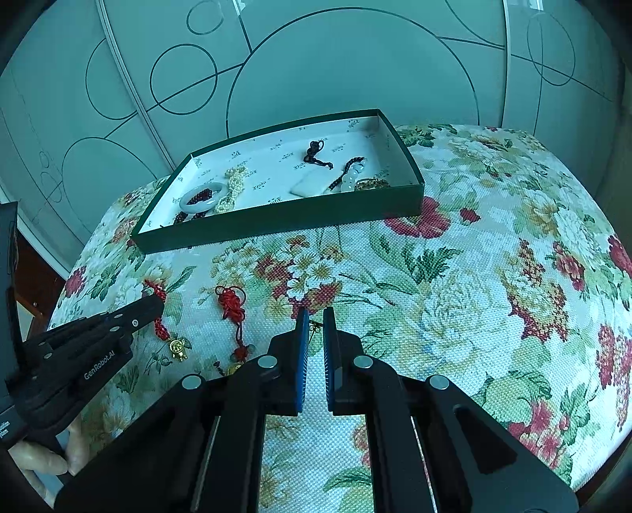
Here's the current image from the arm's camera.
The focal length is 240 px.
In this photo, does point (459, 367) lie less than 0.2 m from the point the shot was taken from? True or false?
True
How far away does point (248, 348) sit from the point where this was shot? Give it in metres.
0.157
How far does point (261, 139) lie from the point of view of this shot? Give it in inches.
13.9
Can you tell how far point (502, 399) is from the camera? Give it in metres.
0.098
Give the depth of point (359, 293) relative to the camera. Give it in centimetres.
17.3
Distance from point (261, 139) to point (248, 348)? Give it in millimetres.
322
